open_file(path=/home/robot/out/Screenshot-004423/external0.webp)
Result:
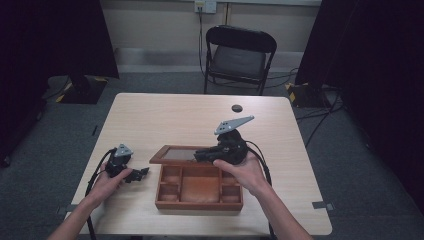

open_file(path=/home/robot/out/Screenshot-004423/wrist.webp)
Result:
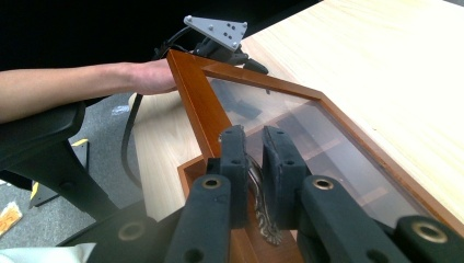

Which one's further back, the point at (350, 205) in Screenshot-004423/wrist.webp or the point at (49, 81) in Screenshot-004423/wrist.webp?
I'd go with the point at (49, 81) in Screenshot-004423/wrist.webp.
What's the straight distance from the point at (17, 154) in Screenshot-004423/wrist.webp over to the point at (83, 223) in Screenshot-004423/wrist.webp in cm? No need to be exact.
Looks like 99 centimeters.
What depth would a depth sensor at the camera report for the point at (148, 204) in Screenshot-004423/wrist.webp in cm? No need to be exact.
33 centimeters or so.
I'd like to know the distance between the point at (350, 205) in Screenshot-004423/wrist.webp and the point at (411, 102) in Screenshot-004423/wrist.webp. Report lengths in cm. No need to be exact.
Approximately 34 centimeters.
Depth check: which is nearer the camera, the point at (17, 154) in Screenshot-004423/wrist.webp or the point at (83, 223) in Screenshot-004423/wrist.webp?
The point at (17, 154) in Screenshot-004423/wrist.webp is closest.
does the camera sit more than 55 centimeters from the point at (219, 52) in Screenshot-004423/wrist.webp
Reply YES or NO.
NO
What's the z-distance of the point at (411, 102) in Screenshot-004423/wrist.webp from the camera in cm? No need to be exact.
Somewhere near 32 centimeters.
